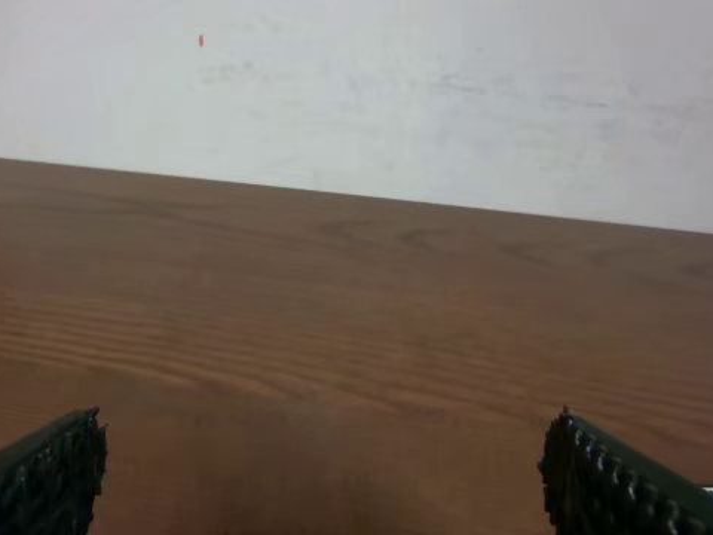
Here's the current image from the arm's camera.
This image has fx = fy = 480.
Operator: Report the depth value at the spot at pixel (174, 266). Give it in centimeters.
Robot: 44.0 cm.
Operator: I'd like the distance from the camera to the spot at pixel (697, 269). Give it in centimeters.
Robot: 54.3 cm.
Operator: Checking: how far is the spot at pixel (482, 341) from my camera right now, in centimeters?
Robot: 39.5 cm.
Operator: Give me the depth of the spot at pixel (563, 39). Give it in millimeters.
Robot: 521 mm.
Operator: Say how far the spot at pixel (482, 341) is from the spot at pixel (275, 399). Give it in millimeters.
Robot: 174 mm.
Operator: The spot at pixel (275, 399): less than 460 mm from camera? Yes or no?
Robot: Yes.
